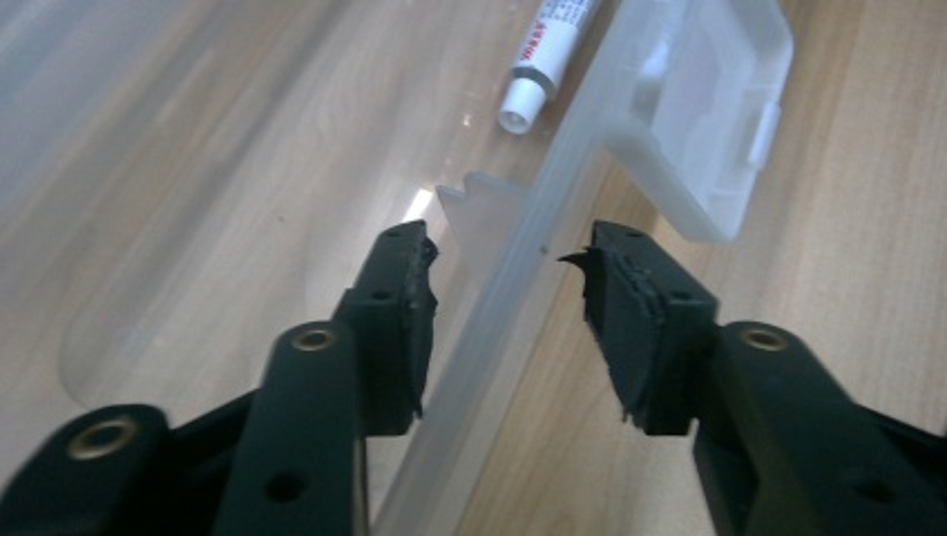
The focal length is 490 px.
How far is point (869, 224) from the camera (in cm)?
16.6
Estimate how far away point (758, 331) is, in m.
0.07
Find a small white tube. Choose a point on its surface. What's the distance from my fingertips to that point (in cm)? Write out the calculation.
Where the fingertips would meet: at (495, 247), depth ~ 10.8 cm
Small white tube: at (548, 56), depth ~ 18.5 cm
Ahead = object depth - fingertip depth = 18.5 - 10.8 = 7.7 cm
Right of the fingertips ~ 2.4 cm
Down from the fingertips ~ -7.6 cm
Straight-line distance = sqrt(ahead**2 + right**2 + down**2) = sqrt(7.7**2 + 2.4**2 + (-7.6)**2) = 11.1 cm
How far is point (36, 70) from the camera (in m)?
0.26
